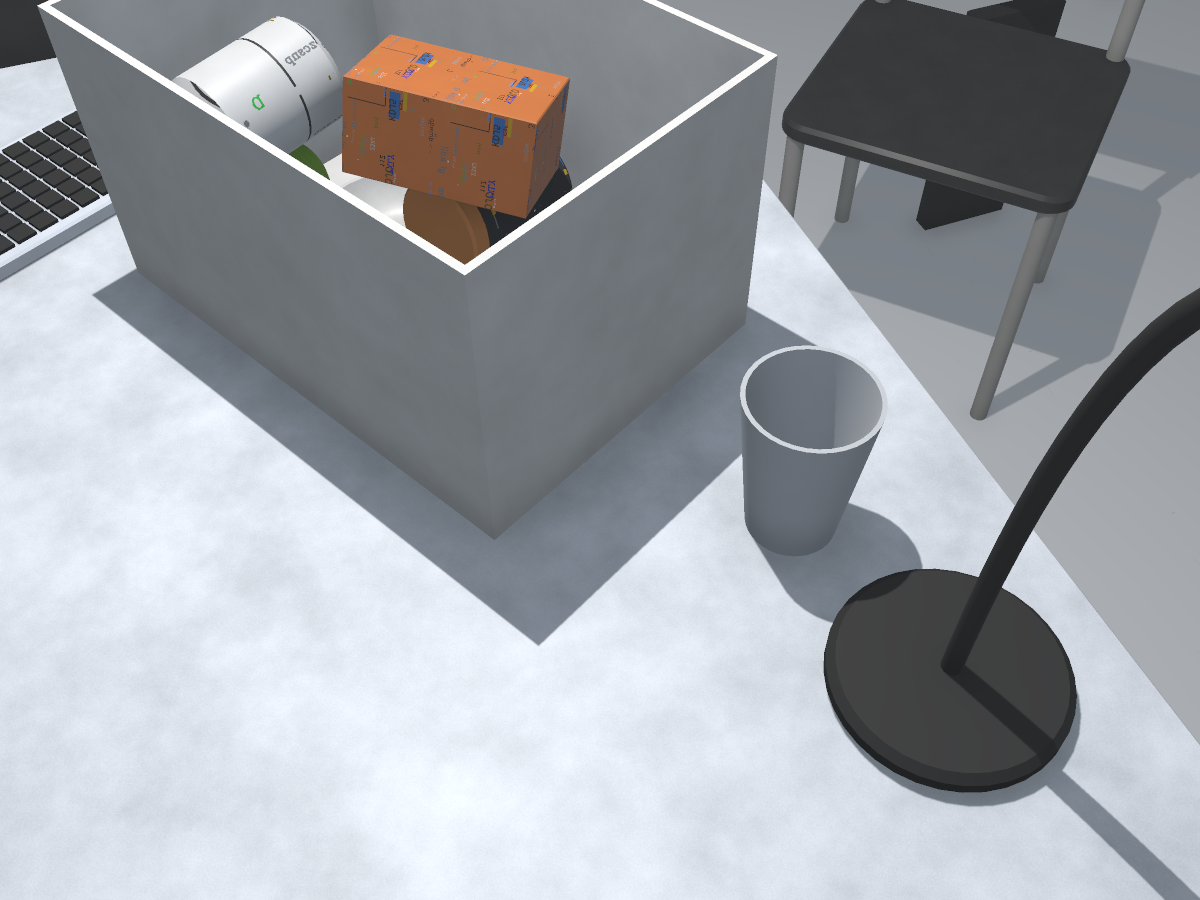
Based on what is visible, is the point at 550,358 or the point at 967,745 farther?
the point at 550,358

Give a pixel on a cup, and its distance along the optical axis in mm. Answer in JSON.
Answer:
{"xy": [811, 416], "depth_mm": 757}

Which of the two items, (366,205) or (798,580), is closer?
(366,205)

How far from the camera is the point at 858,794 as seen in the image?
664 millimetres

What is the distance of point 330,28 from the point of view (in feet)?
3.118

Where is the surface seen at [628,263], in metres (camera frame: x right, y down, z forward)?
(0.017, -0.109, 0.723)

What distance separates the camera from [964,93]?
1.865 m

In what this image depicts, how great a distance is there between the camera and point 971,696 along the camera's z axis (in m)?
0.682

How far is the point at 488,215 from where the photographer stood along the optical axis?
0.831 meters

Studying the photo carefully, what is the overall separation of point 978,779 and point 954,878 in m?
0.053

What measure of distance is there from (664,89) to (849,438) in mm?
260

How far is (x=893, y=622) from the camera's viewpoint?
2.339ft

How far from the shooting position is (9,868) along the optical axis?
638mm

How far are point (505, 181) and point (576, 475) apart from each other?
0.637 ft

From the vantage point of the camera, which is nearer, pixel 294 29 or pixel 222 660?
pixel 222 660

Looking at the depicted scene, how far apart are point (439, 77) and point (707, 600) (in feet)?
1.216

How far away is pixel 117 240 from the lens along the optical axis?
961 millimetres

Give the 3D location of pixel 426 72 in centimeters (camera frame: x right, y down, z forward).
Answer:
(-11.1, -24.1, 78.8)
